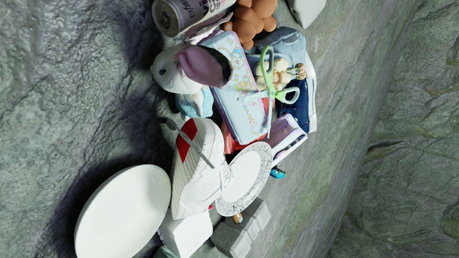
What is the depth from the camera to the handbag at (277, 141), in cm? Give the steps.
Edges: (250, 146), (288, 113)
Actual size across the view ≈ 12.9 cm
Size in the image = √((288 - 250)² + (146 - 113)²) = 50 px
Focal length ≈ 330 px
Distance from the camera = focal length · actual size / size in the image = 330 · 12.9 / 50 = 85.1 cm
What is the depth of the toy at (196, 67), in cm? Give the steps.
Edges: (205, 21), (205, 117)
Actual size across the view ≈ 14.4 cm
Size in the image = 117 - 21 = 96 px
Distance from the camera = focal length · actual size / size in the image = 330 · 14.4 / 96 = 49.5 cm
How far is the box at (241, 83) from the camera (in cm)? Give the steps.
Edges: (213, 33), (252, 141)
Actual size across the view ≈ 20.6 cm
Size in the image = √((252 - 213)² + (141 - 33)²) = 115 px
Distance from the camera = focal length · actual size / size in the image = 330 · 20.6 / 115 = 59.1 cm
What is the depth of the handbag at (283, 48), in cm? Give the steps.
Edges: (244, 53), (306, 43)
Actual size across the view ≈ 13.0 cm
Size in the image = √((306 - 244)² + (53 - 43)²) = 63 px
Distance from the camera = focal length · actual size / size in the image = 330 · 13.0 / 63 = 68.1 cm
